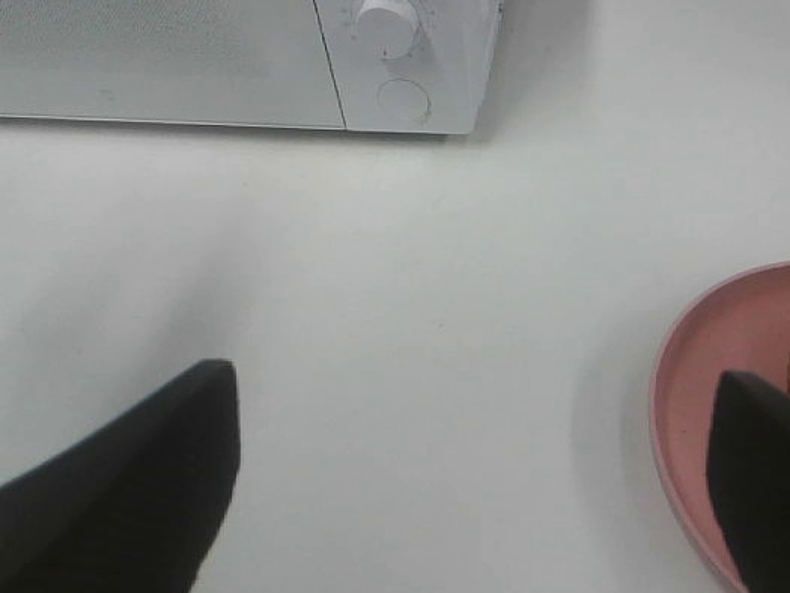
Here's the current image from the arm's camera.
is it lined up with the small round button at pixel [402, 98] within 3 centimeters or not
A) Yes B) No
B
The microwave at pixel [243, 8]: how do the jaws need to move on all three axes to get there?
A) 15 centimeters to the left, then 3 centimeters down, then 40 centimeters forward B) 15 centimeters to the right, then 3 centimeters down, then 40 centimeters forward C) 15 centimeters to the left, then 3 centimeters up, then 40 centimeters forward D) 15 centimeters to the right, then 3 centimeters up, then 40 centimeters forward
C
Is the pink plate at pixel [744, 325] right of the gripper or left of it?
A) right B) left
A
